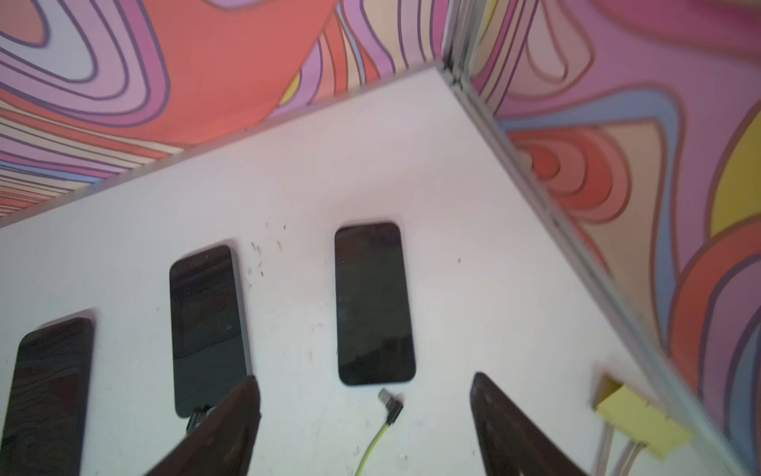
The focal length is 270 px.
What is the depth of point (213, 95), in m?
0.348
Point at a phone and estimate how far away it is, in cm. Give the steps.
Position in the image: (376, 349)
Edges: (336, 306), (408, 300)
Span in the image = sqrt((408 - 336)^2 + (306 - 300)^2) = 72 px
True span ≈ 7.2 cm
Distance from the camera = focal length * true span / span in the image = 270 * 7.2 / 72 = 27.0 cm
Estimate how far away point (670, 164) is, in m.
0.205
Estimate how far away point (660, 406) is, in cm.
22.2
